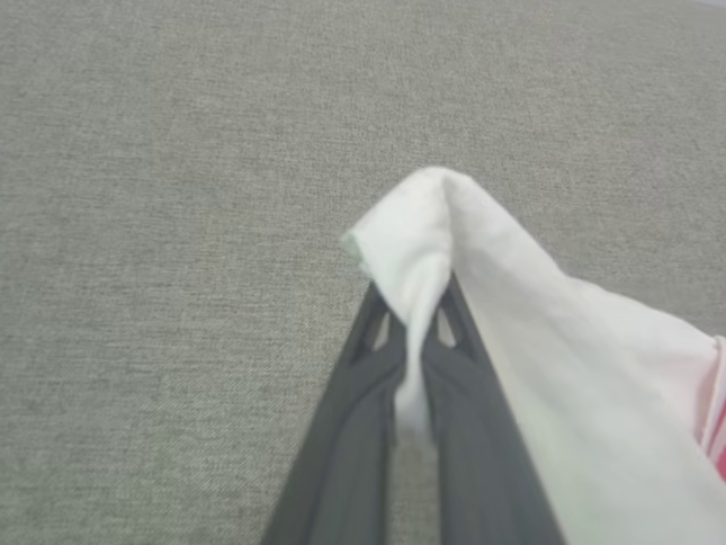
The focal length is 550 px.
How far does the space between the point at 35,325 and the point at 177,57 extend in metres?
0.142

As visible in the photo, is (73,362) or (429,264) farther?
(73,362)

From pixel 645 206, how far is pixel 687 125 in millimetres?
75

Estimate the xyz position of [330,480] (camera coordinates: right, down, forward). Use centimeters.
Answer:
(-0.3, 2.3, 6.4)

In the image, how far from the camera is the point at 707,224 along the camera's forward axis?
0.231 meters

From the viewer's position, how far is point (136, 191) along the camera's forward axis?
0.720 ft

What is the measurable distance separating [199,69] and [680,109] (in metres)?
0.250

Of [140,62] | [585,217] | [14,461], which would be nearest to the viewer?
[14,461]

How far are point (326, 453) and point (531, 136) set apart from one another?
22.2cm

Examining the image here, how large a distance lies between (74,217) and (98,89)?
0.236 ft

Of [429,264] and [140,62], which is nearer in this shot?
[429,264]

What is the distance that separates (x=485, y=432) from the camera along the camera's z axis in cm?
6.7

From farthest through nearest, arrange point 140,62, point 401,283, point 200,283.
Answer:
point 140,62
point 200,283
point 401,283

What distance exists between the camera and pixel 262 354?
188 mm

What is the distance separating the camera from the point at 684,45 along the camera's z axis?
1.069 feet

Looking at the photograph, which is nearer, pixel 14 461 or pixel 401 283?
pixel 401 283

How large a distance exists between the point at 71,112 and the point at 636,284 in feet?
0.795

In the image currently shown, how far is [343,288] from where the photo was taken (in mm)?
203

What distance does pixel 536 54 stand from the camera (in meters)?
0.297

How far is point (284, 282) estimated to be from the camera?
20.2 cm

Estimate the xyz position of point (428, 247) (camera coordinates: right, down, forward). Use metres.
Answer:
(0.010, -0.004, 0.087)

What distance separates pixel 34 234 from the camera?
0.677 feet

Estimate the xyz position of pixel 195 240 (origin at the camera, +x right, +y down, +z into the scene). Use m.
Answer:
(-0.060, -0.012, 0.209)
